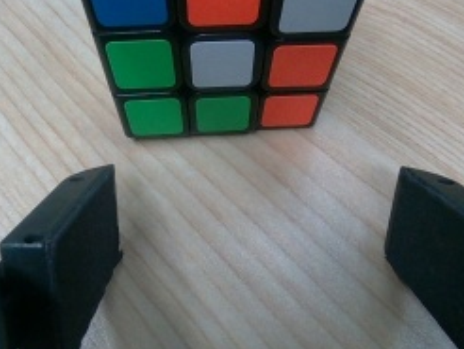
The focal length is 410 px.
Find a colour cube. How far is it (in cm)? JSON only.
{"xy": [223, 25], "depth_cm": 7.8}
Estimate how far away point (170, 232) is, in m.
0.106
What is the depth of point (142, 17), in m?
0.075
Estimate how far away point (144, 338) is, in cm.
9.4
